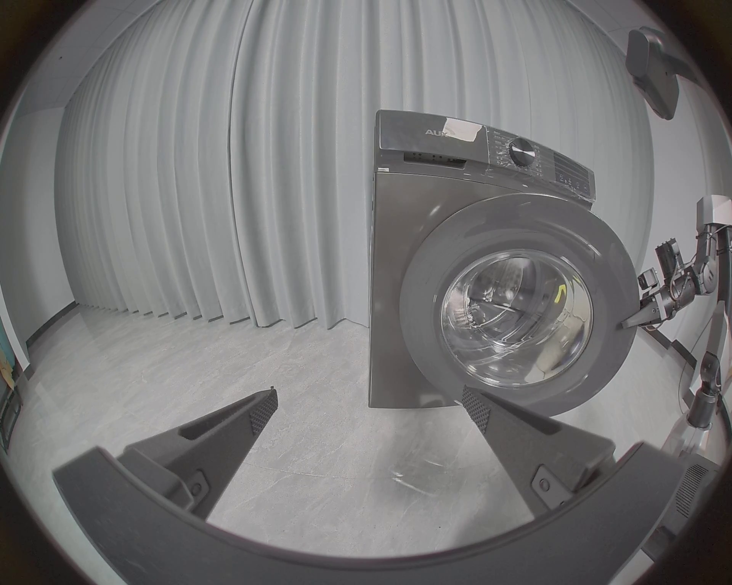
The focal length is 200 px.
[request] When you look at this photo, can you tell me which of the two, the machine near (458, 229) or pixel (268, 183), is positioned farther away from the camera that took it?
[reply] Pixel (268, 183).
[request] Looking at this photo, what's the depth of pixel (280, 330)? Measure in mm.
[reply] 1065 millimeters.
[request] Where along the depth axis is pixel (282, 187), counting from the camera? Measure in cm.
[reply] 78.9 centimeters.
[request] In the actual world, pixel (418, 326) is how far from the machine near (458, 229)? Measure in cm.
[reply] 22.7 centimeters.
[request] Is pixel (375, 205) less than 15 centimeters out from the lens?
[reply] No.
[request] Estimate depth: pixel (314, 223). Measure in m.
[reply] 0.858 meters.
